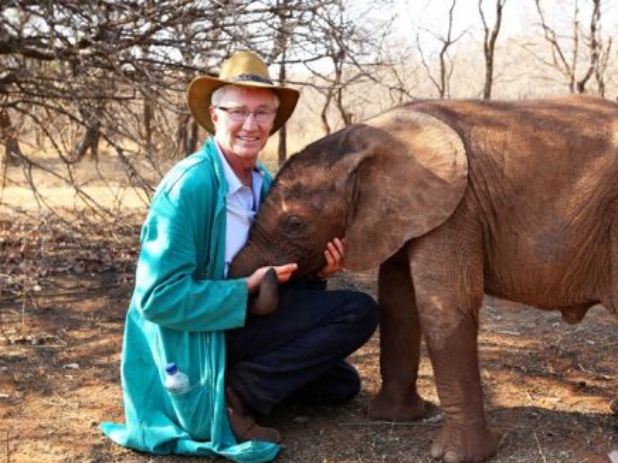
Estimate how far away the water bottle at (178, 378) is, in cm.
406.2
